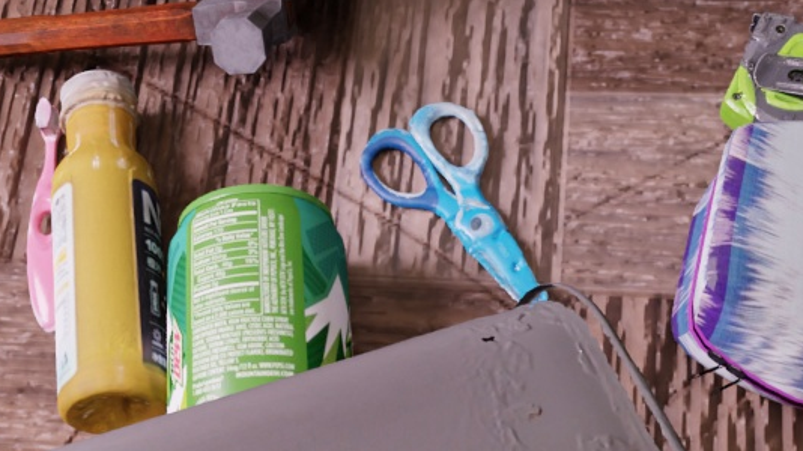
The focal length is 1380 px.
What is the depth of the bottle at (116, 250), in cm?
67.1
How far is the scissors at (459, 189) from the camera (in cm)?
67.1
